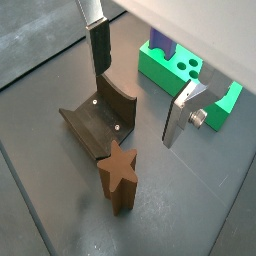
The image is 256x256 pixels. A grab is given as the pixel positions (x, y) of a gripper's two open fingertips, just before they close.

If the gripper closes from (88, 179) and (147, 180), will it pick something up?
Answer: Yes

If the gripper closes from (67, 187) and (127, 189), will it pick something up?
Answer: No

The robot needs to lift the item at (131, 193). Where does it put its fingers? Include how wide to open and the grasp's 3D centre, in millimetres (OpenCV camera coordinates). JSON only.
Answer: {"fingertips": [[92, 179], [144, 173]], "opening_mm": 73, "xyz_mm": [-9, 51, 221]}

